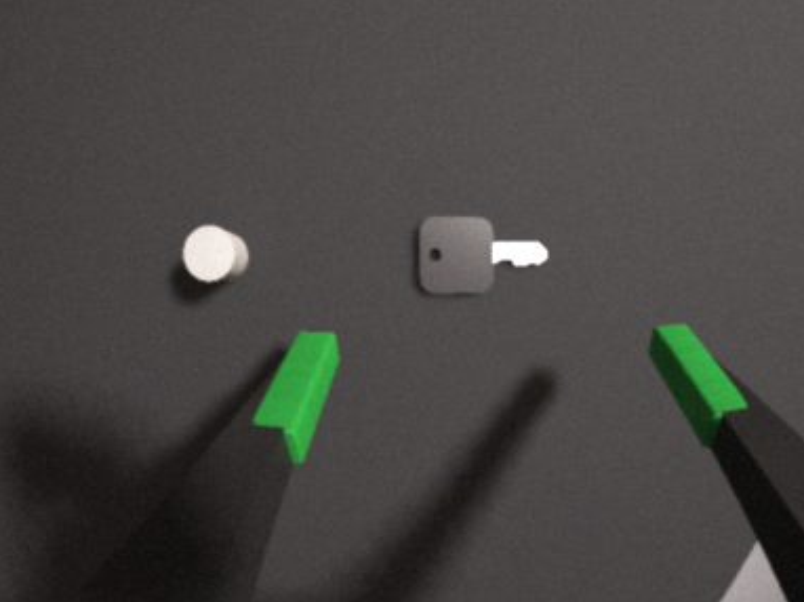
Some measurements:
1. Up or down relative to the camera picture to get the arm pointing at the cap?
up
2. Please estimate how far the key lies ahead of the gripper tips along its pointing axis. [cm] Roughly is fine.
around 3 cm
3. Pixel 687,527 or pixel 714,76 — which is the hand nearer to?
pixel 687,527
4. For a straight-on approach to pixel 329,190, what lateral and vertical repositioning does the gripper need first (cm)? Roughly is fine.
left: 5 cm, up: 3 cm
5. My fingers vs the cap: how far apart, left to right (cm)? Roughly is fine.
left: 7 cm
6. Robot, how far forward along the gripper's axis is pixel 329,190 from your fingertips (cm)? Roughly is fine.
around 3 cm
